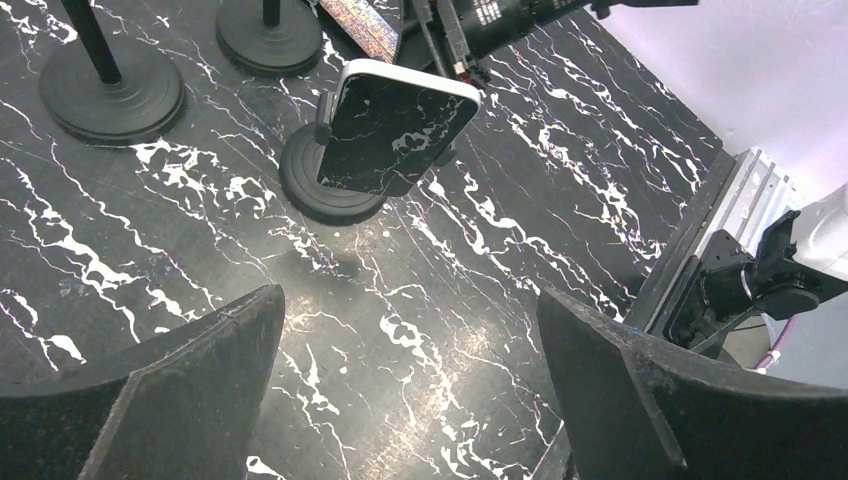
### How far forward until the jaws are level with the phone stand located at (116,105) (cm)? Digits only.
24.8

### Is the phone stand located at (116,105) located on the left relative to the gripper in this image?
yep

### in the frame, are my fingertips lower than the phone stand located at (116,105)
yep

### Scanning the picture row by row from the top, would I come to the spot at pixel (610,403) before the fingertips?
nope

